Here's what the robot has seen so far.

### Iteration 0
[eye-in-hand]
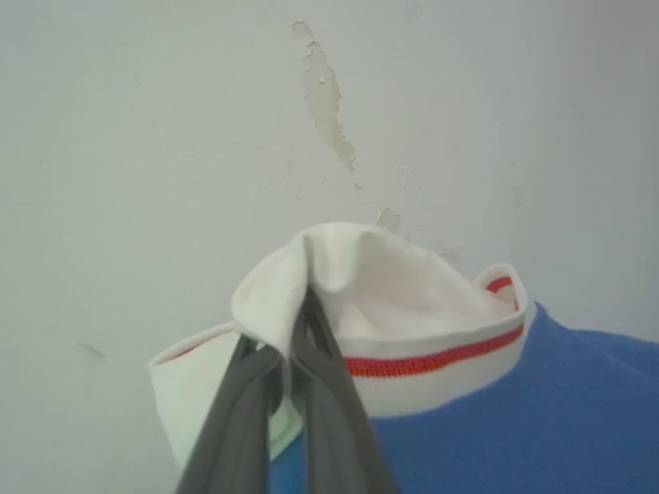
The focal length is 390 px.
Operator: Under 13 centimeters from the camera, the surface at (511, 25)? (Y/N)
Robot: N.

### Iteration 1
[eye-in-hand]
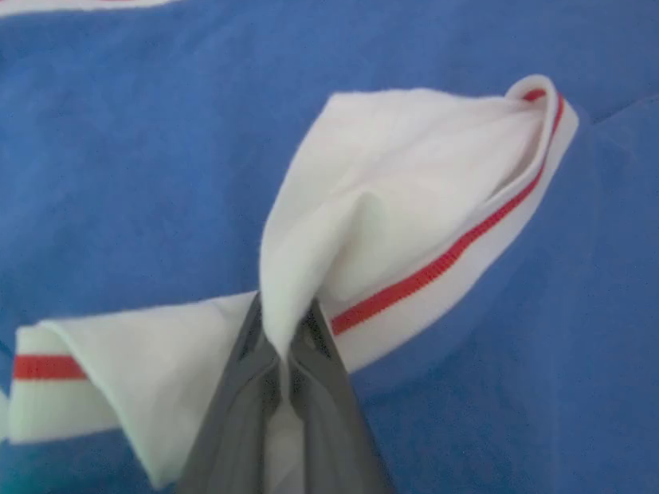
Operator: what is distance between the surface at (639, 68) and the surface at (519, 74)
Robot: Around 6.1 centimeters.
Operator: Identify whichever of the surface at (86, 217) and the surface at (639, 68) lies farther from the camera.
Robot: The surface at (639, 68).
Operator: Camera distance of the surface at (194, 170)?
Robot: Around 11.6 centimeters.
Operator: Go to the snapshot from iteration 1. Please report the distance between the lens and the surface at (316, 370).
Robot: Around 7.6 centimeters.
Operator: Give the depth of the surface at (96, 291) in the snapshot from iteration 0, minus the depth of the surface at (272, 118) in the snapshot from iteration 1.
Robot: 12.2 centimeters.

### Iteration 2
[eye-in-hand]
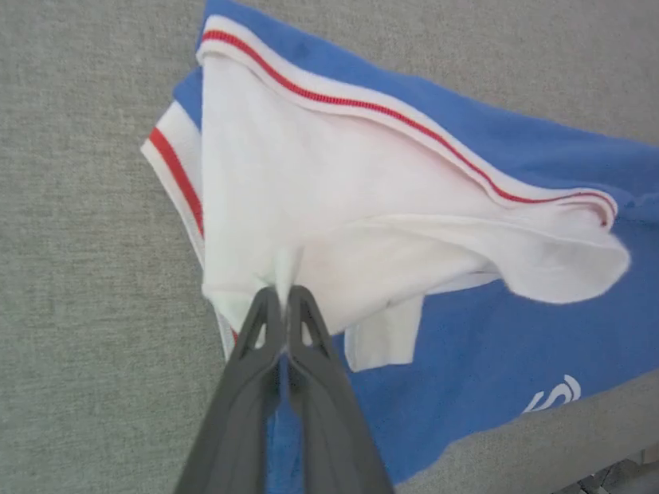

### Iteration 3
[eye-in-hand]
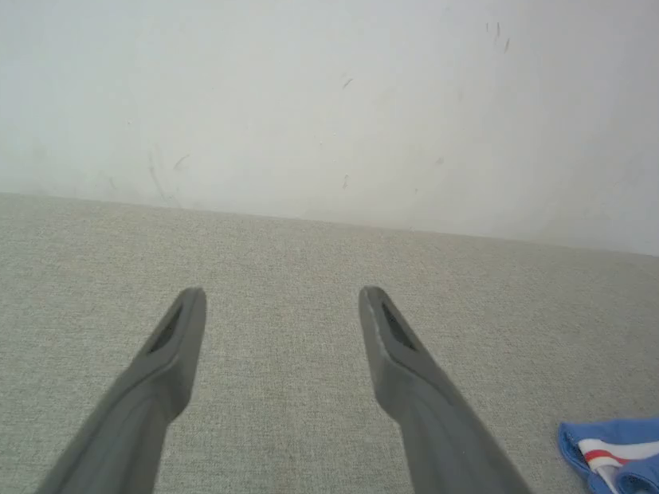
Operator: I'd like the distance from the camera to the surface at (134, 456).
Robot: Around 6.1 centimeters.
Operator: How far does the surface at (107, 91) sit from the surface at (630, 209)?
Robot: Around 79.9 centimeters.
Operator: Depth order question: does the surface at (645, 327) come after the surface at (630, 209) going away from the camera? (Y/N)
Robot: N.
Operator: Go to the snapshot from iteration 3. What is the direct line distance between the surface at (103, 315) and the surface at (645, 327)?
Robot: Around 46.4 centimeters.
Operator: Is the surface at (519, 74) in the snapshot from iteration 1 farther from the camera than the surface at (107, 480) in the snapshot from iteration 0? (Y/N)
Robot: N.
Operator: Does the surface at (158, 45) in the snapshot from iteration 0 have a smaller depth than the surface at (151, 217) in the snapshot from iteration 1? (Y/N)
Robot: N.
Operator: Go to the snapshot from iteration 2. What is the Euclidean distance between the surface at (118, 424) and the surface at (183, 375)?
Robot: Around 2.5 centimeters.
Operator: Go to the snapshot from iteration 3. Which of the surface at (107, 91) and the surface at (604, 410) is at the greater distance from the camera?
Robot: The surface at (107, 91).
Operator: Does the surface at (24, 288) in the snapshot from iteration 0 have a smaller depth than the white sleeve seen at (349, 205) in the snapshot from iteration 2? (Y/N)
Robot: N.
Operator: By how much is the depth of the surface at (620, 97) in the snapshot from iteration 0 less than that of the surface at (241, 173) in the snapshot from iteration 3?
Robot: 22.3 centimeters.
